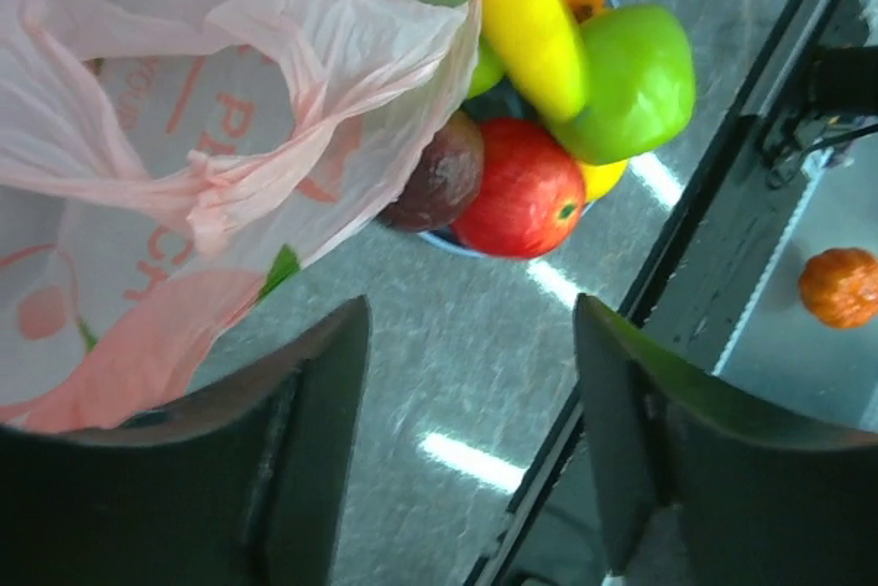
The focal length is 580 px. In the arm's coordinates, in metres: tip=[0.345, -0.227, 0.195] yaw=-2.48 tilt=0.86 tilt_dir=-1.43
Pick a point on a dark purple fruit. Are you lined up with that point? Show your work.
Dark purple fruit: at (444, 183)
Going straight down, the gripper lands at: (300, 223)
Error right in the picture ~ 0.045 m
Error up in the picture ~ 0.025 m
Picture right, in the arm's axes = (cos(yaw), sin(yaw)) = (cos(-2.48), sin(-2.48)) = (-0.789, -0.614)
Picture up, in the arm's axes = (-sin(yaw), cos(yaw)) = (0.614, -0.789)
Move = error right * picture right + error up * picture up = 0.045 * (-0.789, -0.614) + 0.025 * (0.614, -0.789) = (-0.020, -0.047) m
Goal = tip + move = (0.345, -0.227) + (-0.020, -0.047) = (0.325, -0.274) m
Distance to move = sqrt((-0.020)**2 + (-0.047)**2) = 0.051 m
Lined up (within 0.02 m)? 0.051 >= 0.02, so no
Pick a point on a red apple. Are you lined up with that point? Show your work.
Red apple: at (524, 211)
Going straight down, the gripper lands at: (300, 223)
Error right in the picture ~ 0.094 m
Error up in the picture ~ 0.008 m
Picture right, in the arm's axes = (cos(yaw), sin(yaw)) = (cos(-2.48), sin(-2.48)) = (-0.789, -0.614)
Picture up, in the arm's axes = (-sin(yaw), cos(yaw)) = (0.614, -0.789)
Move = error right * picture right + error up * picture up = 0.094 * (-0.789, -0.614) + 0.008 * (0.614, -0.789) = (-0.069, -0.064) m
Goal = tip + move = (0.345, -0.227) + (-0.069, -0.064) = (0.276, -0.291) m
Distance to move = sqrt((-0.069)**2 + (-0.064)**2) = 0.094 m
Lined up (within 0.02 m)? 0.094 >= 0.02, so no
